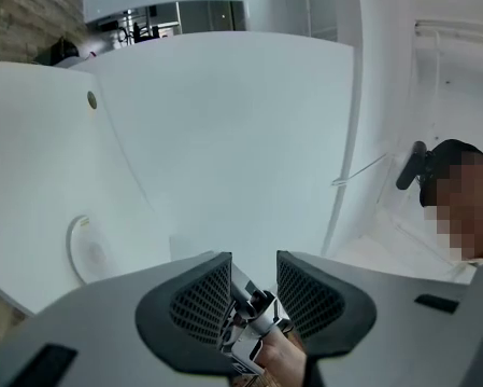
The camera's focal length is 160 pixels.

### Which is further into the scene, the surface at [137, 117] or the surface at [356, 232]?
the surface at [356, 232]

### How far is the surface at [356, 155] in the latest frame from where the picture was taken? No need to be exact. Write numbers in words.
one hundred thirteen centimetres

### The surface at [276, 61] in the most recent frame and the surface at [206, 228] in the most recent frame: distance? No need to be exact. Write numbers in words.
ninety-seven centimetres

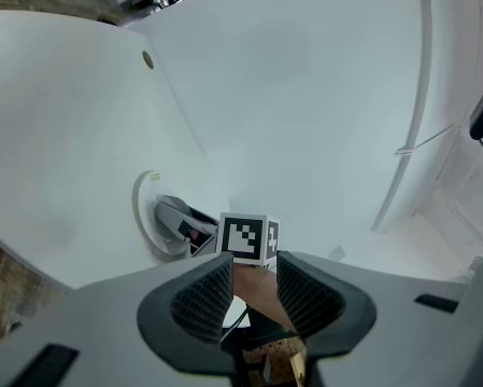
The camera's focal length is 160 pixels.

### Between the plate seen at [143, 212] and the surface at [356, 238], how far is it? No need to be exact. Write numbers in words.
two hundred twenty-four centimetres

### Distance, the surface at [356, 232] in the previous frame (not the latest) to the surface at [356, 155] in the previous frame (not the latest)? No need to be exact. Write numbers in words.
one hundred forty-eight centimetres

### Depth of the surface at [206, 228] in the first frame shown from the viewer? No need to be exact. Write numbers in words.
ninety-six centimetres

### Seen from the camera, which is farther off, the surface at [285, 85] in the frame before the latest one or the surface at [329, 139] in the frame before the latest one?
the surface at [329, 139] in the frame before the latest one

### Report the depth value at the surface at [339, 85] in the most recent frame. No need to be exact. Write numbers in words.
fifty-six centimetres

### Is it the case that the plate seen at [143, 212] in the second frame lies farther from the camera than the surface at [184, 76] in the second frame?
no

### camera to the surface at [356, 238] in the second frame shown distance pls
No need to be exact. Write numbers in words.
one hundred seventy-three centimetres

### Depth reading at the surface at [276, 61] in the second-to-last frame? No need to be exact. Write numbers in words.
sixty centimetres

